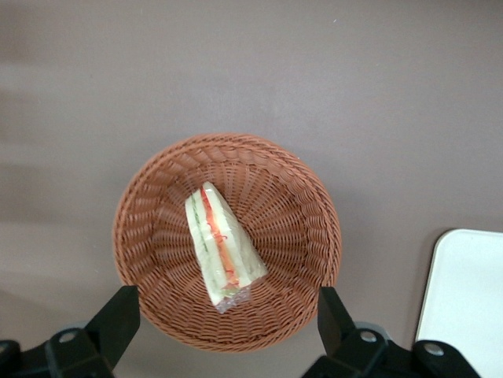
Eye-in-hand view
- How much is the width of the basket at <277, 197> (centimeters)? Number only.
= 28.8
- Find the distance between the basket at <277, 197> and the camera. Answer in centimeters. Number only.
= 41.6
